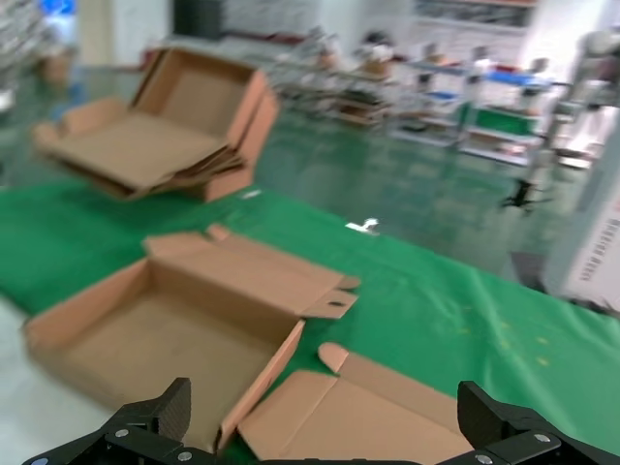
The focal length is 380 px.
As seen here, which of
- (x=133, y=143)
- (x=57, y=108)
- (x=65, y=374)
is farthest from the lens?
(x=57, y=108)

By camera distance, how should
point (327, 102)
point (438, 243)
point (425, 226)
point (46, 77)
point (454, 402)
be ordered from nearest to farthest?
point (454, 402) → point (438, 243) → point (425, 226) → point (46, 77) → point (327, 102)

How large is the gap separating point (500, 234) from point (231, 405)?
3020mm

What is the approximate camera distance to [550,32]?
4.804 meters

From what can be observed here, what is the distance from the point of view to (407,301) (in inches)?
24.96

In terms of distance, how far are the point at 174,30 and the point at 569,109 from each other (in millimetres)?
6164

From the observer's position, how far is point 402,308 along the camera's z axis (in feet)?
2.016

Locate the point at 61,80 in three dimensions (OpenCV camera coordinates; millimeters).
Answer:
(-3152, -1932, 4722)

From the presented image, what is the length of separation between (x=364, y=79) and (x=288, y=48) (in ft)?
5.338

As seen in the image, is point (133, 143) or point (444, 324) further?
point (133, 143)

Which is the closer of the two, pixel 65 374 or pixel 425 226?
pixel 65 374

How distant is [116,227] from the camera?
70.3 centimetres

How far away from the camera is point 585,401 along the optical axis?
0.489 metres

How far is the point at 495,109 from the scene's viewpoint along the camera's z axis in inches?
192.55

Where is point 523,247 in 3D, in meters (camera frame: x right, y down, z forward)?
(1.589, 0.100, 2.831)

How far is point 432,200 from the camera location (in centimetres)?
347.5

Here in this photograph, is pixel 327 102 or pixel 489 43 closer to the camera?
pixel 489 43

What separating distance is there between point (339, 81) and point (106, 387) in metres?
6.061

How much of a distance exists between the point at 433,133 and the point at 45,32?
16.938 ft

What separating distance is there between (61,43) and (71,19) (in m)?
0.316

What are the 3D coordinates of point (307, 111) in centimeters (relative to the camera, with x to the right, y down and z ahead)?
(-7.1, -198.5, 615.2)

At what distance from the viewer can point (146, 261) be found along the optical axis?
1.741 ft

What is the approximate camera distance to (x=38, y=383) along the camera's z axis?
402mm
